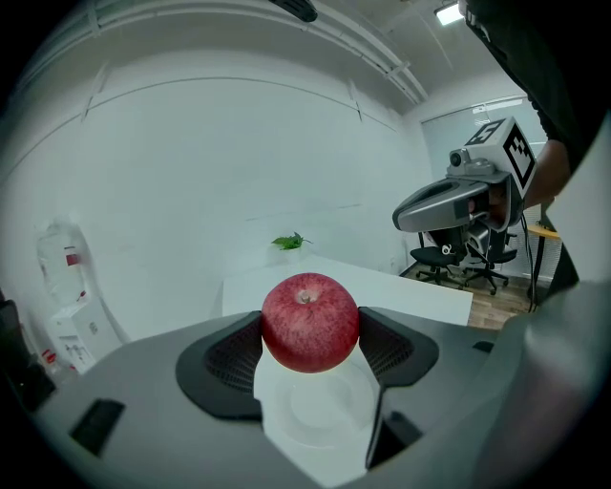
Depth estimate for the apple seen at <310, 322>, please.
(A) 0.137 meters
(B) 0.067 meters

B

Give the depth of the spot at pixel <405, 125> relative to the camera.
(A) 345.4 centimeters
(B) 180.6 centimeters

B

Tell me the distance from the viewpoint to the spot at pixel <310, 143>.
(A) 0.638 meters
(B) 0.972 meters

B

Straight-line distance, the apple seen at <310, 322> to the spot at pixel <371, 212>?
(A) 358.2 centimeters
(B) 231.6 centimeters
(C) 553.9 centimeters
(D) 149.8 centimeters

D

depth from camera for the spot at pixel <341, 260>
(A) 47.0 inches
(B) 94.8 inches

A

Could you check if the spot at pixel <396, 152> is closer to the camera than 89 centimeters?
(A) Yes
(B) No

B

